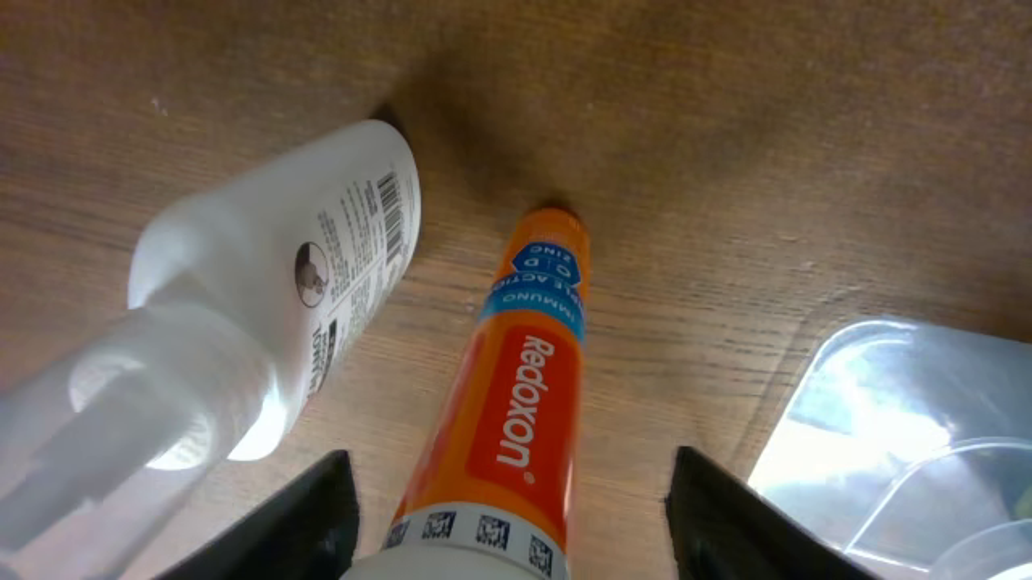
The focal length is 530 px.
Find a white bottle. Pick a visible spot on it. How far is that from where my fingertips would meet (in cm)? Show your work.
Where the fingertips would meet: pixel (512, 476), depth ≈ 9.5 cm
White bottle: pixel (270, 260), depth ≈ 9.8 cm
Ahead = object depth - fingertip depth = 9.8 - 9.5 = 0.3 cm
Right of the fingertips ≈ -4.5 cm
Down from the fingertips ≈ -4.0 cm
Distance = √(ahead² + right² + down²) = √(0.3² + (-4.5)² + (-4.0)²) = 6.0 cm
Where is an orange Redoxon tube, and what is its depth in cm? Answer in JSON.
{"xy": [486, 505], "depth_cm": 7.1}
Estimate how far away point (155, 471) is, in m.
0.08
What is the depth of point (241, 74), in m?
0.17
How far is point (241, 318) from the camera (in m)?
0.10
